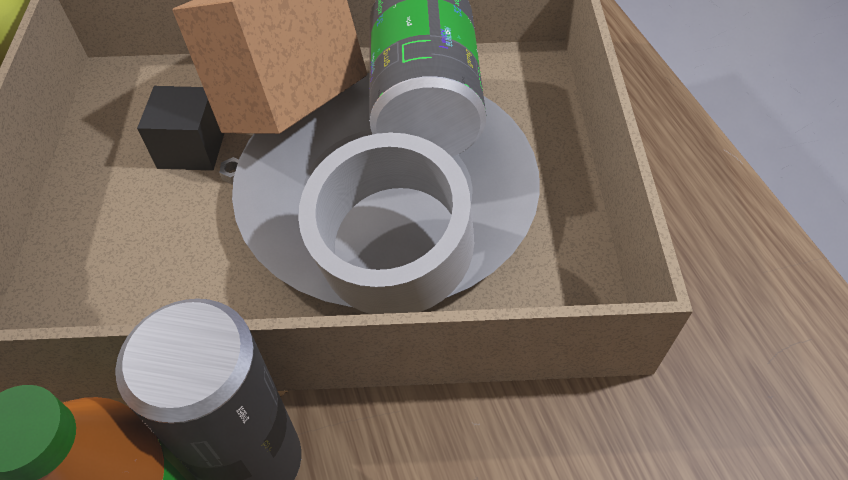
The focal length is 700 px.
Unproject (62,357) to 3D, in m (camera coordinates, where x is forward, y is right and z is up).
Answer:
(0.359, -0.185, -0.060)

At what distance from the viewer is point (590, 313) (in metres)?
0.35

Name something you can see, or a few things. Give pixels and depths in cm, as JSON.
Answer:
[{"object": "box", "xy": [270, 58], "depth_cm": 43.1}]

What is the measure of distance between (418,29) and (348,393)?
22.8 cm

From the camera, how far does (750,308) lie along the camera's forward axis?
434mm

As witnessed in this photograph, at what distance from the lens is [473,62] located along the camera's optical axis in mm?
447

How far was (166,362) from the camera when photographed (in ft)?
0.89

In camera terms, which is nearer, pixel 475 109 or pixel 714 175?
pixel 475 109

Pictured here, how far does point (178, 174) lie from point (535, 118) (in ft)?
0.86

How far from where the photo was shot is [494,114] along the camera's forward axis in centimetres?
50.3

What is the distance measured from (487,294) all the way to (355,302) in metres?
0.09

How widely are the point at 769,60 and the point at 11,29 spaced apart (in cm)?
150.9

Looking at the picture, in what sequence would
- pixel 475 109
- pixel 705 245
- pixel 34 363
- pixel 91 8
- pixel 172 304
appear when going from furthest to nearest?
pixel 91 8, pixel 705 245, pixel 475 109, pixel 34 363, pixel 172 304

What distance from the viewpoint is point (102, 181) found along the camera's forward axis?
1.617ft

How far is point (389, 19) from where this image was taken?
0.46m

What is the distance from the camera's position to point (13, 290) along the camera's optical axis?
44.2cm

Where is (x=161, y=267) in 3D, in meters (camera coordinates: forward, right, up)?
(0.451, -0.169, -0.018)

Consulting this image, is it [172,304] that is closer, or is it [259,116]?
[172,304]
